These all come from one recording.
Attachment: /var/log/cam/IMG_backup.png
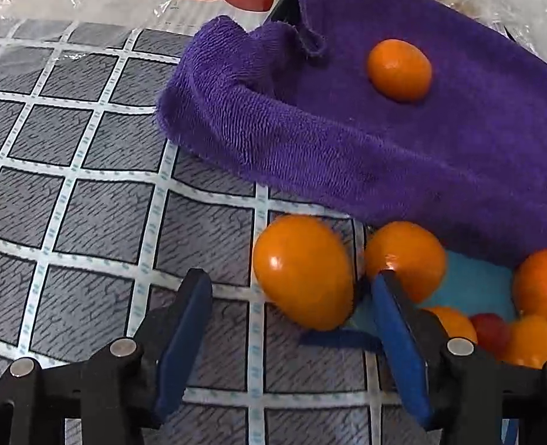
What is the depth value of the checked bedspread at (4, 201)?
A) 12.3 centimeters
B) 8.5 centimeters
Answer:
A)
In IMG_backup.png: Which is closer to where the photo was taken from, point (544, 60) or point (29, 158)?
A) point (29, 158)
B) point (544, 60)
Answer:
A)
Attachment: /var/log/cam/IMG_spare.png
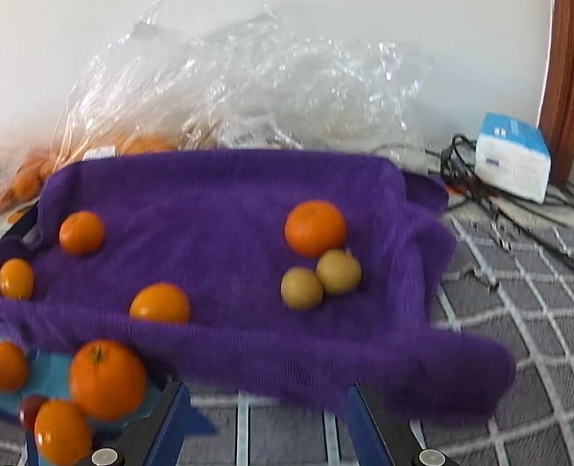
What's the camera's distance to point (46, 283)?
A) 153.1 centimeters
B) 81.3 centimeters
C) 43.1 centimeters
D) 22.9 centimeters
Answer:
D)
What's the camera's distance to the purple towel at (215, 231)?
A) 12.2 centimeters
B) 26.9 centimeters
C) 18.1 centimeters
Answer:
B)
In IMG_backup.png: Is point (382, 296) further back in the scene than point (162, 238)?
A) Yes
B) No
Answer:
B)
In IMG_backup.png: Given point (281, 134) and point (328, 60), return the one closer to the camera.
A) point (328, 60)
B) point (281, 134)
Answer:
B)
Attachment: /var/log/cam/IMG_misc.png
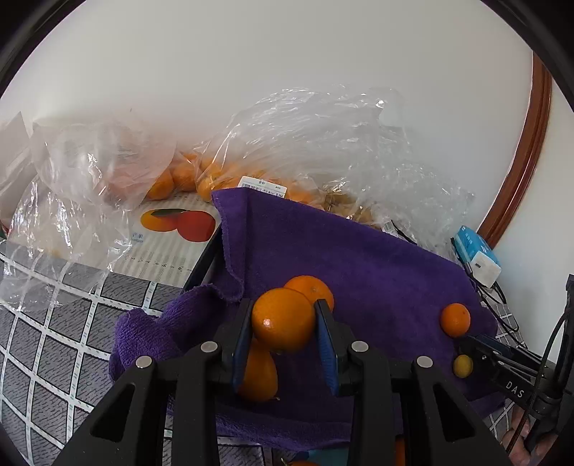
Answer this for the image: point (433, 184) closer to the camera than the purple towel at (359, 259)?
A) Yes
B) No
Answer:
B)
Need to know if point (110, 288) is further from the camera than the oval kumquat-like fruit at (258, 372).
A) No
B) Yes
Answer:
B)
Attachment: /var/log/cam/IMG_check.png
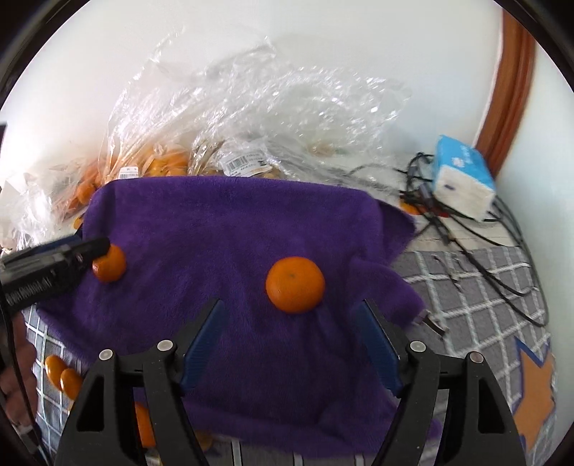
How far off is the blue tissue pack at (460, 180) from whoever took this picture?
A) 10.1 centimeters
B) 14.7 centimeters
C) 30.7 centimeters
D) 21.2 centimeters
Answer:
D)
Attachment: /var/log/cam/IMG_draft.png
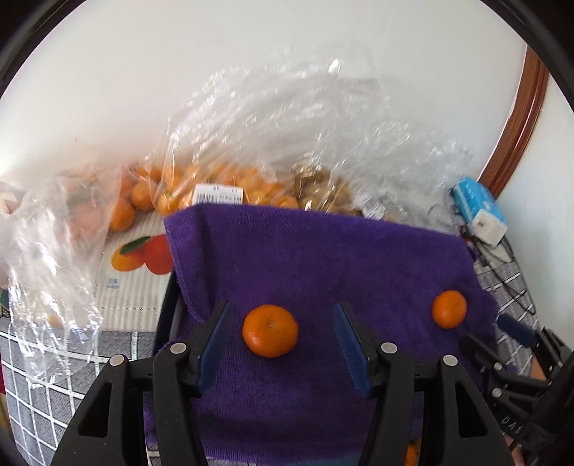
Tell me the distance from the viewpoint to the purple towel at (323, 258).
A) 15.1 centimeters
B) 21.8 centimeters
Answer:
B)
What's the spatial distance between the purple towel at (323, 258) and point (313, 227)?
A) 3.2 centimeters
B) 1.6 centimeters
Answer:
A)
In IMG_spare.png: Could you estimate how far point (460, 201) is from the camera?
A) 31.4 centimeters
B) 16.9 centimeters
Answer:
A)
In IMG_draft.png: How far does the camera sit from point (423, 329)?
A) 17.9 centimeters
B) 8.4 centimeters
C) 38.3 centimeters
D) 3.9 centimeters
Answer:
A)
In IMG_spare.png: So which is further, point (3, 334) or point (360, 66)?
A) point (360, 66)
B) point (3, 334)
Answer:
A)
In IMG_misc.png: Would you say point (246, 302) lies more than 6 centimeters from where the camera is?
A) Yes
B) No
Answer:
A)
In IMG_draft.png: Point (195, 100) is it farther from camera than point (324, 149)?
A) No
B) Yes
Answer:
A)
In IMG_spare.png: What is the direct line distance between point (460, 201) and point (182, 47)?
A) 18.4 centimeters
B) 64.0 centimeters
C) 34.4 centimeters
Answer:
C)
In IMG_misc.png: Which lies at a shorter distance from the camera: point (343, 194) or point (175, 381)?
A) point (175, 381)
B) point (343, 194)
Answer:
A)
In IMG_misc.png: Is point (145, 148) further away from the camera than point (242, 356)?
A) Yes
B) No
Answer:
A)
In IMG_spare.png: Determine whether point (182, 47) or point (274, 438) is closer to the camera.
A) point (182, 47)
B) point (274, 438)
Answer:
B)
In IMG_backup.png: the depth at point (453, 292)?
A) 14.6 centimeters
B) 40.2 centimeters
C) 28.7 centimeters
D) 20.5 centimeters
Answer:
A)
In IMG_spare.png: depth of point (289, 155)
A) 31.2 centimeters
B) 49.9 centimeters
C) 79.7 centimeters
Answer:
A)
